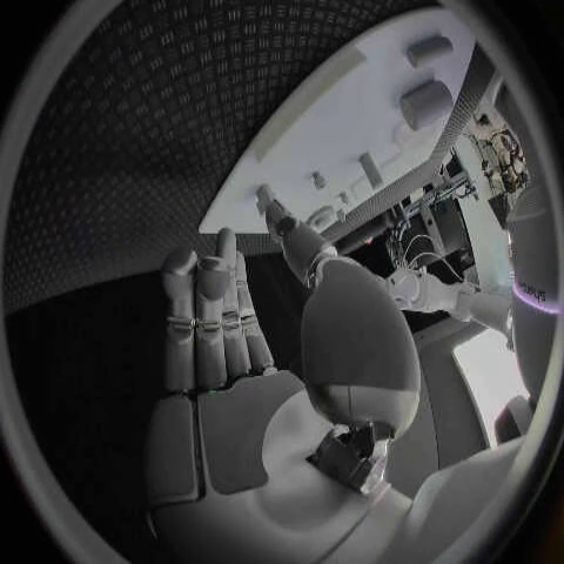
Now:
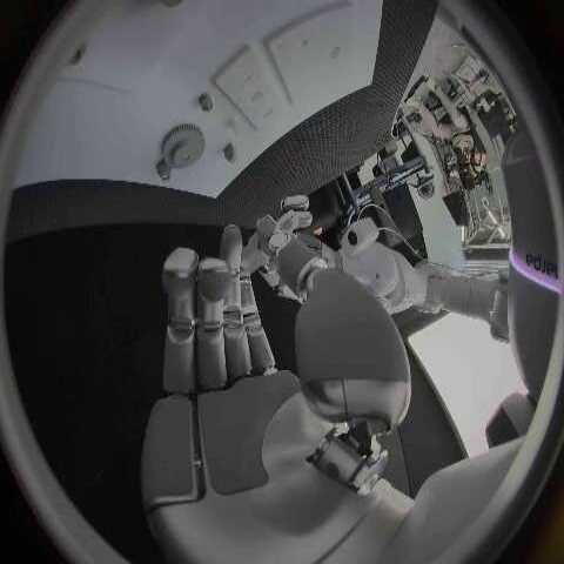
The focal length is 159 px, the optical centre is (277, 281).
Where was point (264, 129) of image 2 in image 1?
[361, 198]
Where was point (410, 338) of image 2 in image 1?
[455, 347]
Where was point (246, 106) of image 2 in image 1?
[360, 194]
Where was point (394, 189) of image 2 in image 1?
[441, 202]
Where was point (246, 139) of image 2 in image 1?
[350, 204]
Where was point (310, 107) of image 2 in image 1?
[390, 182]
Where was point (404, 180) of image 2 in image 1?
[450, 194]
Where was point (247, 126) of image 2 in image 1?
[354, 199]
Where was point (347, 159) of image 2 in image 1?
[404, 194]
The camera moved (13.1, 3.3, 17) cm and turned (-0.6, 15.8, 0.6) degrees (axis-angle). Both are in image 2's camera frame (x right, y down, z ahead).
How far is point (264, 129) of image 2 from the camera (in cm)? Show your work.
Same point in image 1: (361, 198)
Lens distortion: too large to triangulate
Estimated depth ~ 22.5 cm
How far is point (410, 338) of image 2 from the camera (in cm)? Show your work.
Same point in image 1: (455, 347)
Lens distortion: too large to triangulate
Estimated depth ~ 150.7 cm
